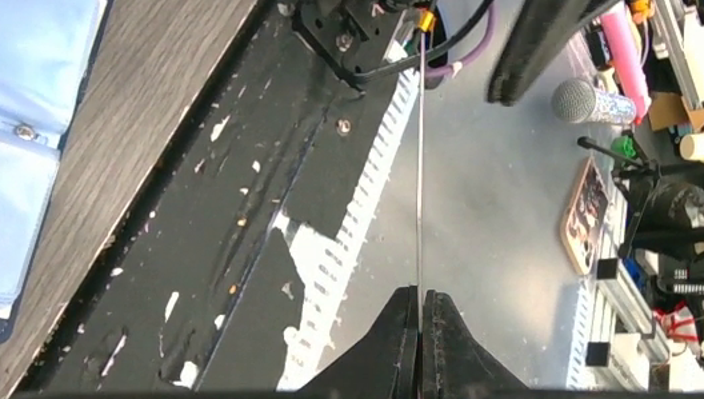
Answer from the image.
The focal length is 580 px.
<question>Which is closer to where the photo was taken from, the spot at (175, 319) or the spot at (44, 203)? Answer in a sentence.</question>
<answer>The spot at (44, 203) is closer to the camera.</answer>
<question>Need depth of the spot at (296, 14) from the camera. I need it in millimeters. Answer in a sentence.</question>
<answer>The camera is 360 mm from the spot at (296, 14).</answer>
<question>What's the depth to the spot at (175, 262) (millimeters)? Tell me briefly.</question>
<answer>Looks like 283 mm.</answer>
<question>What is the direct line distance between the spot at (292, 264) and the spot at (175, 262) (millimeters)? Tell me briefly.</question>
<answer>Around 69 mm, point to point.</answer>
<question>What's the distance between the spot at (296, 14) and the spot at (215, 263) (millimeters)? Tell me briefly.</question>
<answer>Approximately 161 mm.</answer>
